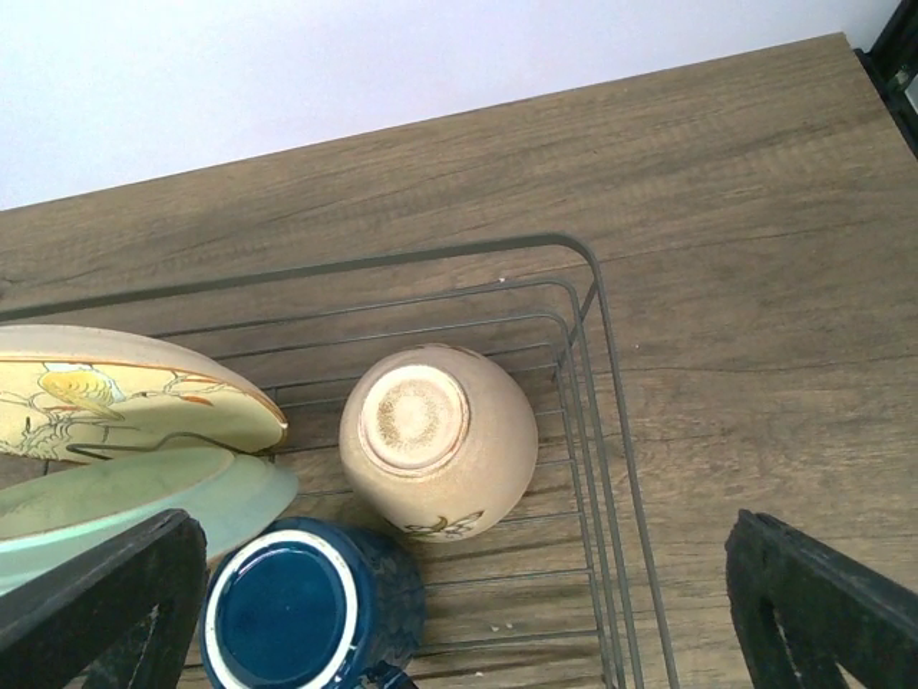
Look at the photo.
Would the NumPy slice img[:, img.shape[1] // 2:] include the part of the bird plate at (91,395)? No
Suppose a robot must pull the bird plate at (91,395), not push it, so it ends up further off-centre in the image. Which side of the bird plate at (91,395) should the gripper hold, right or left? Left
